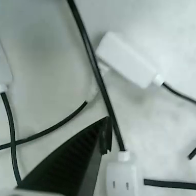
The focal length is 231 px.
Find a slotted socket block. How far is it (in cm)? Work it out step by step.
Pixel: (122, 188)
Opposite edges: (106, 184), (139, 184)
Size in pixels = 139 − 106 = 33 px
Actual size ≈ 3.2 cm
Depth = focal length × actual size / size in pixels = 231 × 3.2 / 33 = 22.4 cm
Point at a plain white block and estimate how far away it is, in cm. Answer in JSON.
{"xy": [126, 65], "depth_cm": 19.5}
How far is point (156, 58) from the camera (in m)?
0.20
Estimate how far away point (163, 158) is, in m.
0.21
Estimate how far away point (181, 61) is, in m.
0.19
